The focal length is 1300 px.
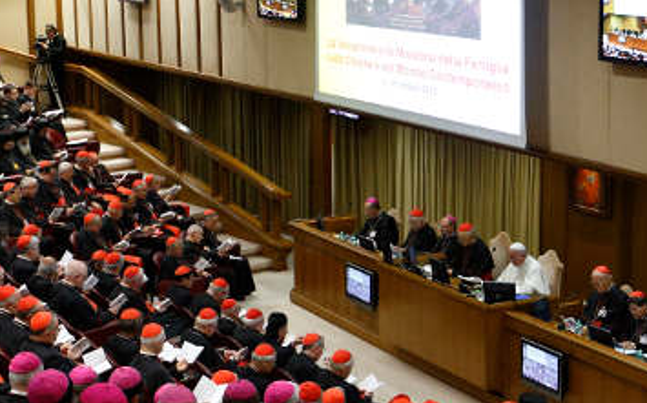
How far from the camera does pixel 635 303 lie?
11.0 meters

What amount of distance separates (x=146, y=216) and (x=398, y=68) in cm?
378

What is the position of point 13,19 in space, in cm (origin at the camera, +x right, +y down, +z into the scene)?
(-569, -335, 2369)

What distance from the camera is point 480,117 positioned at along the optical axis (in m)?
12.4

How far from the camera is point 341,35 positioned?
14550mm

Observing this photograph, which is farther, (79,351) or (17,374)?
(79,351)

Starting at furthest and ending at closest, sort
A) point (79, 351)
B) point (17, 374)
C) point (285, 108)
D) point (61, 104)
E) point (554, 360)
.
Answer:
point (61, 104) → point (285, 108) → point (554, 360) → point (79, 351) → point (17, 374)

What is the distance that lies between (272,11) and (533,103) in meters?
5.06

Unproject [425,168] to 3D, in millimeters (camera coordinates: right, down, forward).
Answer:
(1227, -393, 15924)

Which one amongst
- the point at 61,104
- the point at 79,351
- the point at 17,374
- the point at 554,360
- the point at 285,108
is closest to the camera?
the point at 17,374

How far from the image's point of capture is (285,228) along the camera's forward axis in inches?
697

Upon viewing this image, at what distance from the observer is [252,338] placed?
10782 millimetres

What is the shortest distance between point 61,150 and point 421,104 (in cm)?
698

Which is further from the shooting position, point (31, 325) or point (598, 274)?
point (598, 274)

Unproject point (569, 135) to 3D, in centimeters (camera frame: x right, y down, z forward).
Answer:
(213, -57, 1155)

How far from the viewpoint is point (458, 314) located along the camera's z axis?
40.2ft

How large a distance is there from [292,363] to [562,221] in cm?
474

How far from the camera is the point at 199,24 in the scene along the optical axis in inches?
724

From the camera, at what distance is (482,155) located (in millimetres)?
14906

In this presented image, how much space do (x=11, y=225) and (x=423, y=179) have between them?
508 centimetres

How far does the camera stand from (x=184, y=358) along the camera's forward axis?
9113mm

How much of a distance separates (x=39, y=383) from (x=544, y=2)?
23.3ft

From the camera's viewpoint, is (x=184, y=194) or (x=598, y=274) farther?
(x=184, y=194)
